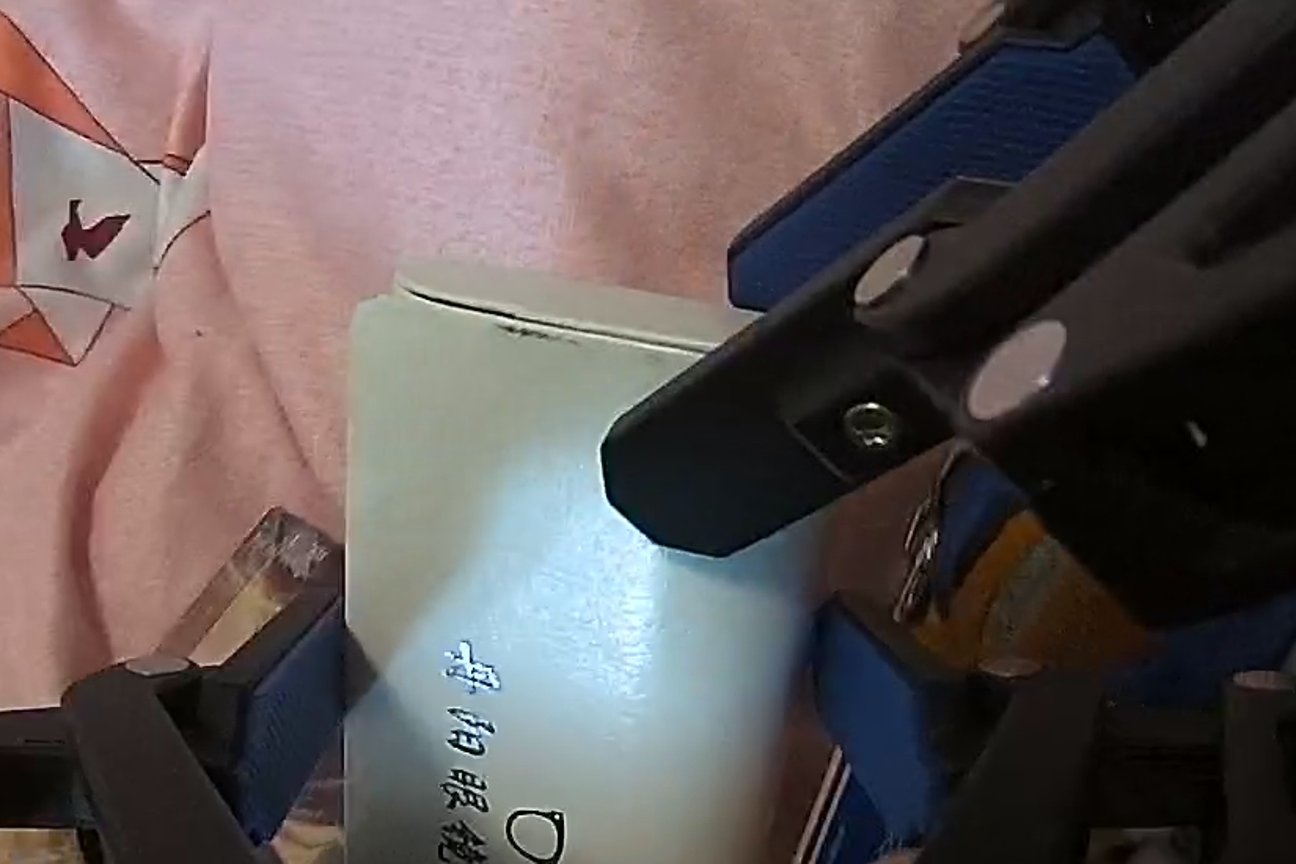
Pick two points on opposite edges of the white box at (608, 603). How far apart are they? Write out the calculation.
Actual size ≈ 5.2 cm
Endpoints: (344, 596), (813, 610)
Size in pixels = √((813 - 344)² + (610 - 596)²) = 469 px
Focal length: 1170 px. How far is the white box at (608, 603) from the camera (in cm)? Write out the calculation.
Depth = focal length × actual size / size in pixels = 1170 × 5.2 / 469 = 13.0 cm
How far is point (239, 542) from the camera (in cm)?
22.0
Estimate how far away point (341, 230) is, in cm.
21.9
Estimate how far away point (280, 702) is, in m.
0.108
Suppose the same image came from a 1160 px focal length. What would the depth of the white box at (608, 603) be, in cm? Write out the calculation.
Depth = focal length × actual size / size in pixels = 1160 × 5.2 / 469 = 12.9 cm
